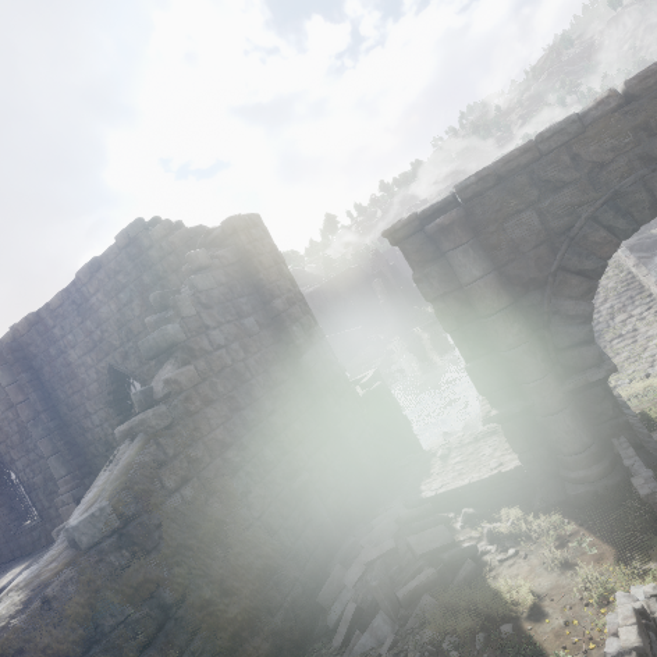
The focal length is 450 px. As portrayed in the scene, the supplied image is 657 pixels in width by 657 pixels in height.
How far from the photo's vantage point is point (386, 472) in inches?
441

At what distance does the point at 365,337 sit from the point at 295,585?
116 ft

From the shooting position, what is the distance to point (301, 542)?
8.51 meters

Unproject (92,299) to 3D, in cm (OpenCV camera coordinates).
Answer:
(-681, -87, 1316)

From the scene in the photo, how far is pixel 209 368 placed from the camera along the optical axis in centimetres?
849

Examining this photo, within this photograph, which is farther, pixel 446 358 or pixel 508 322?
pixel 446 358

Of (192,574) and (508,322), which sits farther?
(508,322)

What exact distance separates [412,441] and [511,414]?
5659mm

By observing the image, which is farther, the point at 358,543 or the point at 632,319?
the point at 632,319

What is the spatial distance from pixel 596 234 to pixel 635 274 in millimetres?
13529

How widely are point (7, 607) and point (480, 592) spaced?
18.6 ft

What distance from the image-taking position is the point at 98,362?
13813 mm

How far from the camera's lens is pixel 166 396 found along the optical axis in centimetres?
777

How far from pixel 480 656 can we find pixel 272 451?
4713 millimetres

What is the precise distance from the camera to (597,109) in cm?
640

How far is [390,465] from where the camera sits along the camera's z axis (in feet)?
37.3

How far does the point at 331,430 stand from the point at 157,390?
4305 millimetres

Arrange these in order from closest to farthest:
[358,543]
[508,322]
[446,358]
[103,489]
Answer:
[103,489]
[508,322]
[358,543]
[446,358]

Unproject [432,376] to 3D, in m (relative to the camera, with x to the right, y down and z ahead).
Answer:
(7.41, 3.32, 31.76)

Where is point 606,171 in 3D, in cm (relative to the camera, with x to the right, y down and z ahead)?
(427, -241, 649)

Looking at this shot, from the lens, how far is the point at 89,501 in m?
6.37

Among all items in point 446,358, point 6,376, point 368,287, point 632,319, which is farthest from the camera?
point 368,287

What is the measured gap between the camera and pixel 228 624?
263 inches
